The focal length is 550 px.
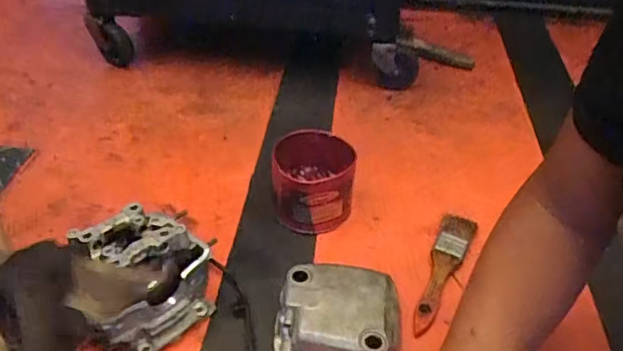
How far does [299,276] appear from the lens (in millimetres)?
546

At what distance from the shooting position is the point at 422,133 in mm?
837

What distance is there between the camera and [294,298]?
1.686 ft

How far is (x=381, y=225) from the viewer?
0.69 meters

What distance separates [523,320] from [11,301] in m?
0.38

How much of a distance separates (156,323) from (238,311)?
0.276ft

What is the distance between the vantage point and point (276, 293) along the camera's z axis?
23.01 inches

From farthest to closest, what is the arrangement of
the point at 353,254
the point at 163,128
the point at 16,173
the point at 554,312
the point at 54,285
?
the point at 163,128 → the point at 16,173 → the point at 353,254 → the point at 554,312 → the point at 54,285

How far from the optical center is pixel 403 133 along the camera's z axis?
83.2 centimetres

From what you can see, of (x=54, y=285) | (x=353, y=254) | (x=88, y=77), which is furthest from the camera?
(x=88, y=77)

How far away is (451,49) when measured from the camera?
3.625ft

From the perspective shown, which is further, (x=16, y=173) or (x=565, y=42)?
(x=565, y=42)

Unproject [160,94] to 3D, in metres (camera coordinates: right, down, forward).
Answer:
(-0.243, -0.131, 0.889)

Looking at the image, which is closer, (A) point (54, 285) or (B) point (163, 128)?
(A) point (54, 285)

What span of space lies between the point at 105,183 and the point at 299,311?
0.37 metres

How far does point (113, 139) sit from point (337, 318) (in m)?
0.48

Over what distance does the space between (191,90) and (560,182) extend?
637mm

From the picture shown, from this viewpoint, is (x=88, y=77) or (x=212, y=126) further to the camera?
(x=88, y=77)

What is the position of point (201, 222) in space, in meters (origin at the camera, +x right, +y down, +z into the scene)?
(-0.133, 0.057, 0.669)

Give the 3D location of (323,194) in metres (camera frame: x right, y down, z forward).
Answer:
(0.014, 0.021, 0.632)

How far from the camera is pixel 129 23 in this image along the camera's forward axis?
3.595 feet

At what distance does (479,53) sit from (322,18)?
1.286ft

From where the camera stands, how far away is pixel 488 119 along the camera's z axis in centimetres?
88.5
